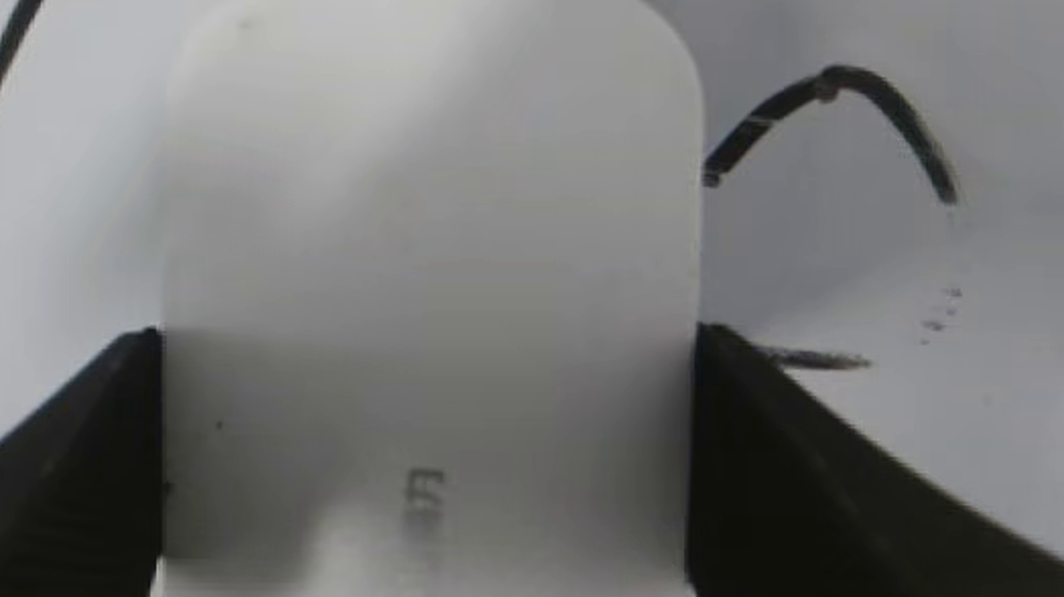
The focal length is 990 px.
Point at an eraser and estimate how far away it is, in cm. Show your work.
Position in the image: (427, 204)
Edges: (165, 343), (693, 343)
Size in the image = 693 - 165 = 528 px
Real size: about 6.0 cm
Distance from the camera = focal length * real size / size in the image = 990 * 6.0 / 528 = 11.2 cm
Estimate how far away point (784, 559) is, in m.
0.090
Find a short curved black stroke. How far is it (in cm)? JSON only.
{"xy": [894, 106], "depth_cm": 14.8}
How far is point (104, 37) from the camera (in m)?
0.149
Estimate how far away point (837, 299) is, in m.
0.152
